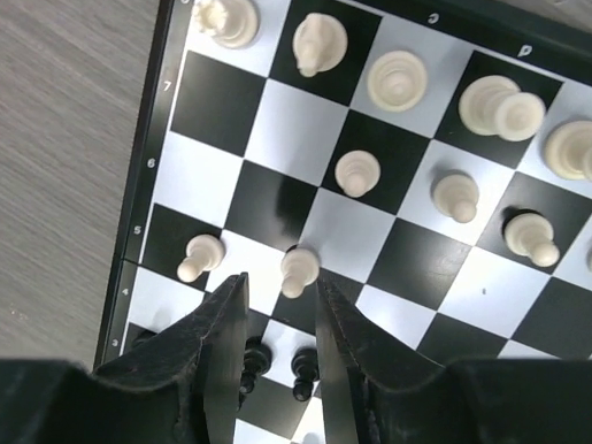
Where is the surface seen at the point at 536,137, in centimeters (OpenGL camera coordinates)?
(8.2, 2.9, -15.5)

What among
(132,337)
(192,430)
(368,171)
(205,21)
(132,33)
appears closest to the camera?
(192,430)

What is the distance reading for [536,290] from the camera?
0.173 metres

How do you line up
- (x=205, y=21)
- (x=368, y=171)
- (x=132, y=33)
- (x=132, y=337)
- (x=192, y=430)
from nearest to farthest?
(x=192, y=430), (x=205, y=21), (x=368, y=171), (x=132, y=33), (x=132, y=337)

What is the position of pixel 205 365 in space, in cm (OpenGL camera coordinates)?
(-1.6, -2.5, -7.8)

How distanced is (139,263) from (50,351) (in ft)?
0.333

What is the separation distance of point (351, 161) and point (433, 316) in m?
0.074

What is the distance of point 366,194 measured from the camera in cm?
17.2

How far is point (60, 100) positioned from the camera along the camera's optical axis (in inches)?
7.75

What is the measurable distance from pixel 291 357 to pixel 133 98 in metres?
0.132

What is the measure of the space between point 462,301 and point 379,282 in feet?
0.110

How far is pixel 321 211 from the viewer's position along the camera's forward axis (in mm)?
177

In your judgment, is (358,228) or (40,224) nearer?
(358,228)

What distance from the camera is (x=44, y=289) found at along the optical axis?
0.771 ft

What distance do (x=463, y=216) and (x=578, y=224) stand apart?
0.051m

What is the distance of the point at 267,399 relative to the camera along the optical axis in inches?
8.40

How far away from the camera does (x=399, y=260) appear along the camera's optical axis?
0.586 feet

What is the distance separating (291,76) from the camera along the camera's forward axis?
162 mm

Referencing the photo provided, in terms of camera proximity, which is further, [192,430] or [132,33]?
[132,33]

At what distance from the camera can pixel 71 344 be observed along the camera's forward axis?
24.5 cm

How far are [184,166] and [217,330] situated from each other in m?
0.100

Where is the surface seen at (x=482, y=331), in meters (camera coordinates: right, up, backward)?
(0.076, -0.045, -0.183)

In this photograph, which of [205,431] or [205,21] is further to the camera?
[205,21]
